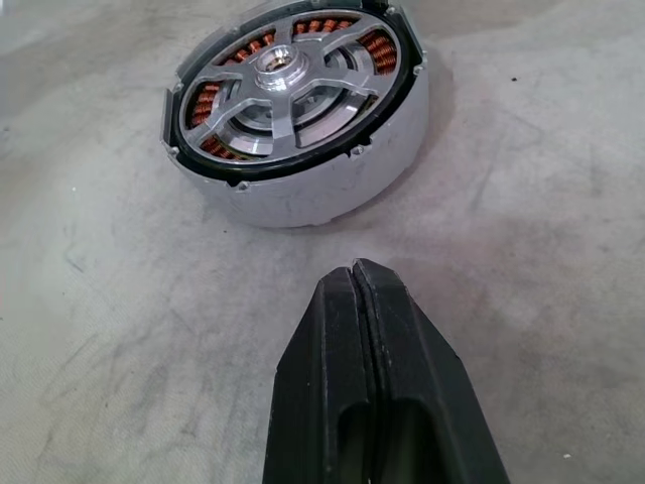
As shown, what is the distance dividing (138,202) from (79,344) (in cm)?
5.5

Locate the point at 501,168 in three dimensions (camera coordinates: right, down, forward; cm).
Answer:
(5.2, -2.1, 11.3)

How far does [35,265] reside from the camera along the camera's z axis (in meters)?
0.150

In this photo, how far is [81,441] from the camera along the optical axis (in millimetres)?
108

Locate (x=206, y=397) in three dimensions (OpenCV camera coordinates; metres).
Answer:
(-0.029, 0.041, 0.104)

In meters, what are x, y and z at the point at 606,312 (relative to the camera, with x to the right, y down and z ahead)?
(0.064, 0.016, 0.087)

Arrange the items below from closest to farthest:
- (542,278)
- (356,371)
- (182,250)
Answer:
(356,371) < (542,278) < (182,250)

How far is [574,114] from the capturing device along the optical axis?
115 mm

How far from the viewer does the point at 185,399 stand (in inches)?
4.13

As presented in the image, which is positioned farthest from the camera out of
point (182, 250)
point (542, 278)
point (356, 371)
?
point (182, 250)

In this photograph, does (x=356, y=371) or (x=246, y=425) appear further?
(x=246, y=425)

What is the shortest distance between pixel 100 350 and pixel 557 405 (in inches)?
4.84

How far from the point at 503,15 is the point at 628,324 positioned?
0.113 meters

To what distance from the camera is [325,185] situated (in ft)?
0.348

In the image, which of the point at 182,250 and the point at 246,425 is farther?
the point at 182,250

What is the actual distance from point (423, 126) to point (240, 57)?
0.225ft

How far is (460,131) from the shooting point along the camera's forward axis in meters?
0.123

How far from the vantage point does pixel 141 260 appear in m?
0.135

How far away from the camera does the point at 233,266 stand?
0.123 m

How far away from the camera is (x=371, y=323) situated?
68 millimetres

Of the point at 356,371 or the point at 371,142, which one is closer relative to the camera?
the point at 356,371

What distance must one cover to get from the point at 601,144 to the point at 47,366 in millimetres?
176
